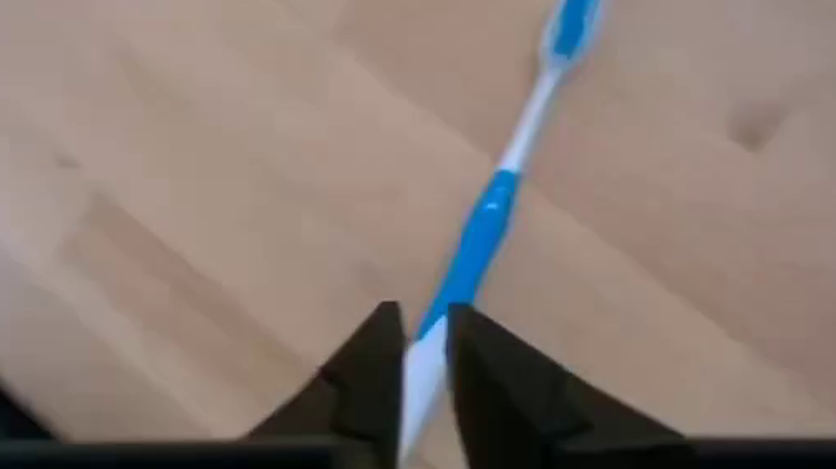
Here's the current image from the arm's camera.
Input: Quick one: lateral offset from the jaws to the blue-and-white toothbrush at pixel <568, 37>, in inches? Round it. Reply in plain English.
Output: 2 in to the right, roughly.
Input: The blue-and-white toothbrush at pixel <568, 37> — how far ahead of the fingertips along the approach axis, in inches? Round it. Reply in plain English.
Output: Estimated 3 in.
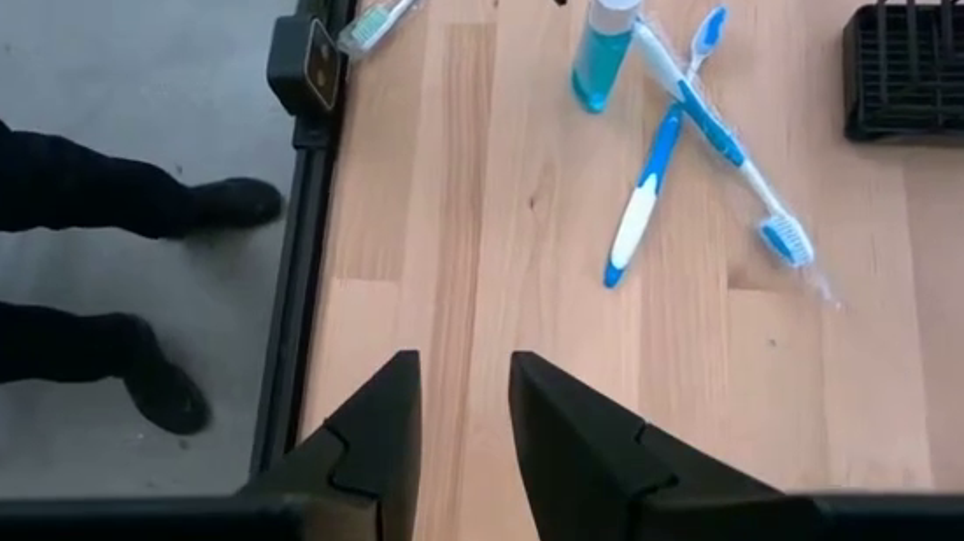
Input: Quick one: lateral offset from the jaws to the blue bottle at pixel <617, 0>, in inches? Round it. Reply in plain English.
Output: 3 in to the right, roughly.
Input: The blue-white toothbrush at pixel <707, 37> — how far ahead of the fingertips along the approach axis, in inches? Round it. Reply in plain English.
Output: Estimated 11 in.
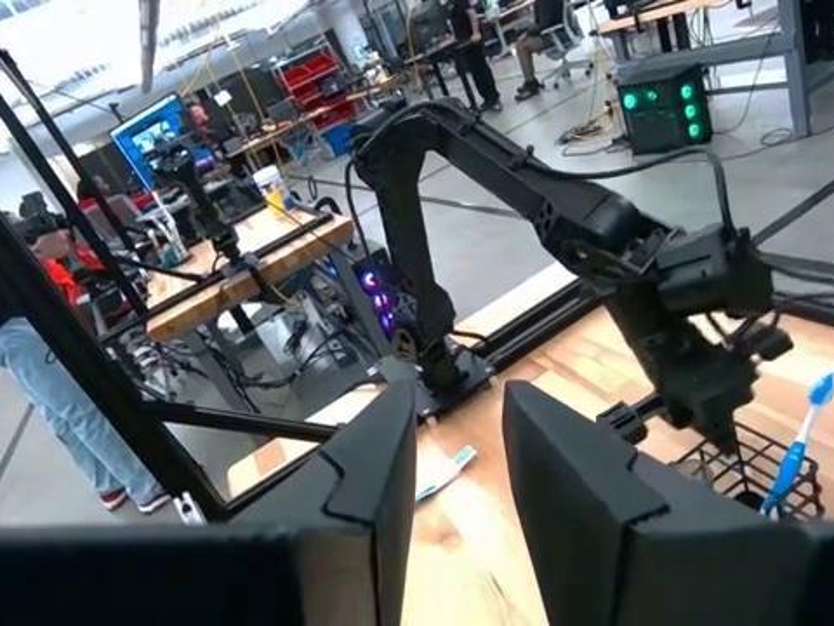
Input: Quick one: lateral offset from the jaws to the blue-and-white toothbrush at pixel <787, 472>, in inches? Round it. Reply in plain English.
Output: 10 in to the right, roughly.
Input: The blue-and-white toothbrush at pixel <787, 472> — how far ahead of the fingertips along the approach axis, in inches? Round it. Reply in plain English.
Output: Estimated 9 in.
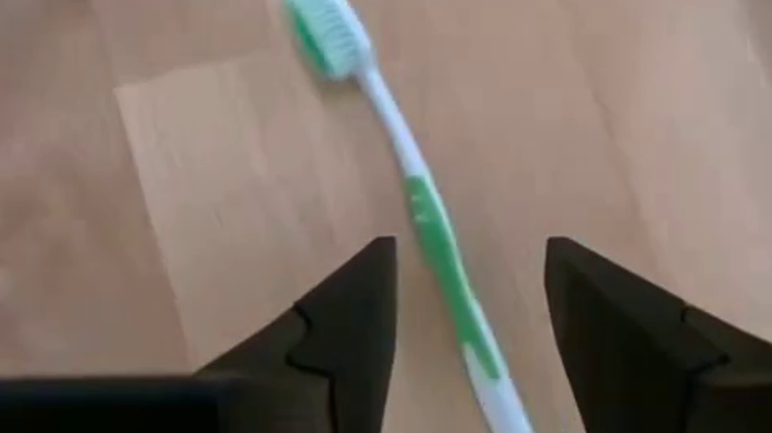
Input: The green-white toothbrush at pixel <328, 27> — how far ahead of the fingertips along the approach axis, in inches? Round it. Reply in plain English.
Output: Estimated 3 in.
